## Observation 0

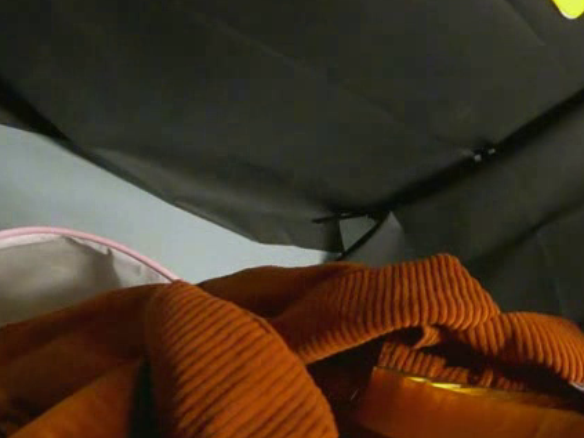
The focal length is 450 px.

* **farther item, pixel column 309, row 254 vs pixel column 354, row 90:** pixel column 309, row 254
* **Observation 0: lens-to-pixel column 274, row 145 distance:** 95.5 centimetres
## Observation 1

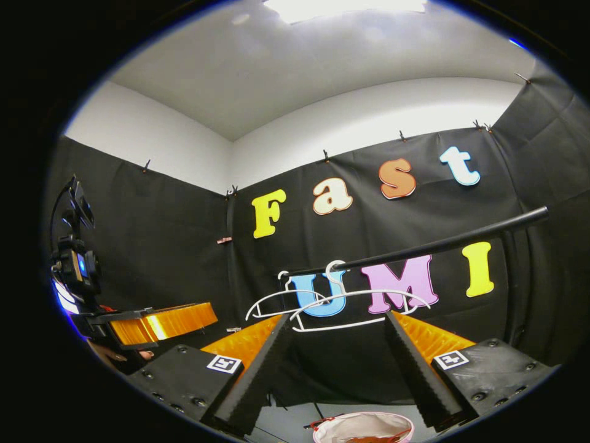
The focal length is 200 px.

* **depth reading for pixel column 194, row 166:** 173.0 centimetres
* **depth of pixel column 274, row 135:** 191.0 centimetres
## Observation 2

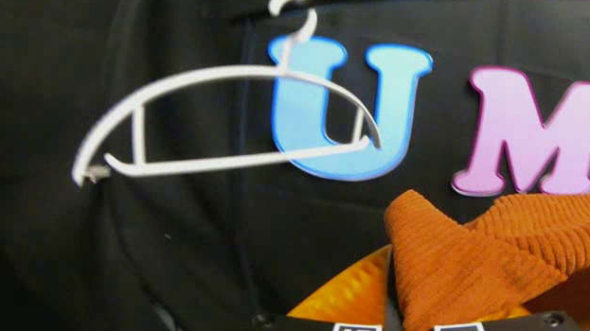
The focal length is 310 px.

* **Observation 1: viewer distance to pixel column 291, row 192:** 122.6 centimetres
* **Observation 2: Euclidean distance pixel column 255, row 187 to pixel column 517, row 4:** 75.3 centimetres
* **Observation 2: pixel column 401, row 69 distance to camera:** 52.8 centimetres
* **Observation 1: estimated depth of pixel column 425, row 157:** 88.6 centimetres
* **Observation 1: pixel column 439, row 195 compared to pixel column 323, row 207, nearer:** pixel column 439, row 195
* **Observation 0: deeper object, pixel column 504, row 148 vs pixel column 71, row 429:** pixel column 504, row 148
